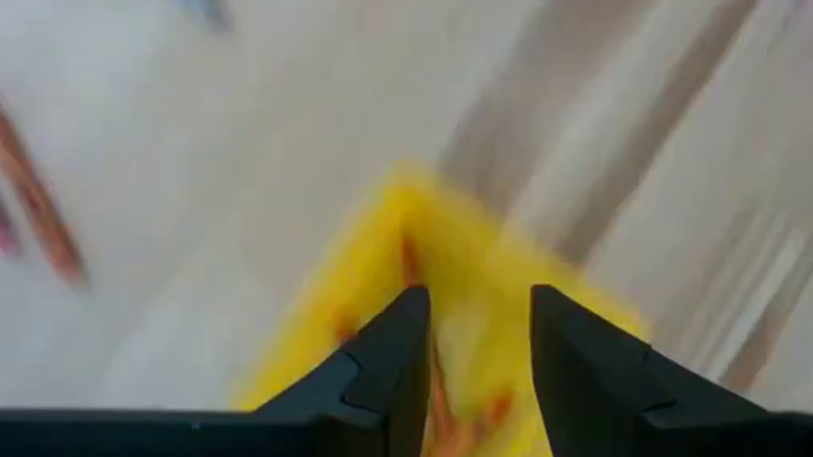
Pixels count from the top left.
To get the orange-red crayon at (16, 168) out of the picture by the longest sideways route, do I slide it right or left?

right

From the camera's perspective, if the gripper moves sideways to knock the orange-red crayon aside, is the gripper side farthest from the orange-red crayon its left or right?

right

